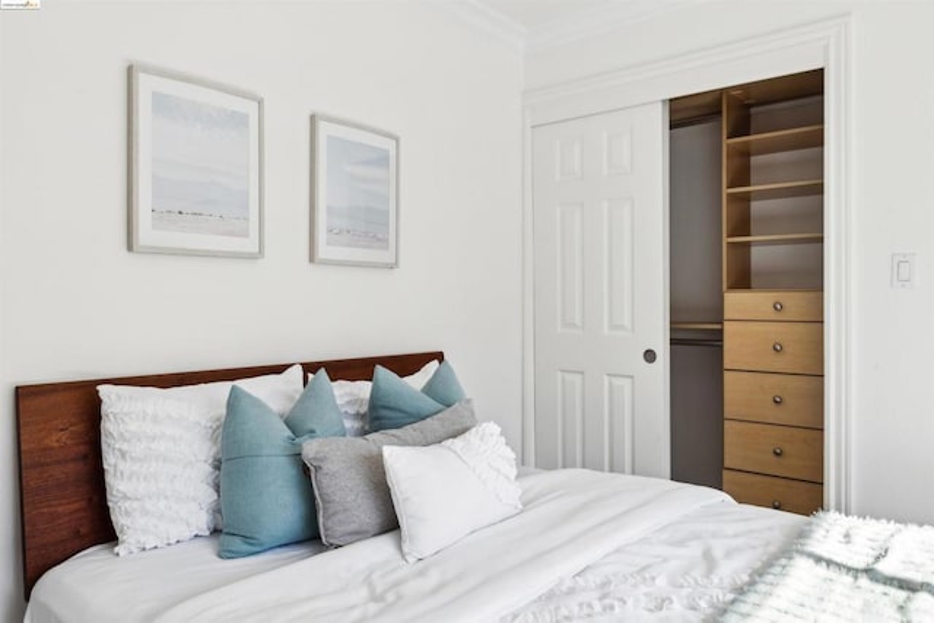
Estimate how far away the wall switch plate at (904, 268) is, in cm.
253.3
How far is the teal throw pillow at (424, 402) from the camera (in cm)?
220.1
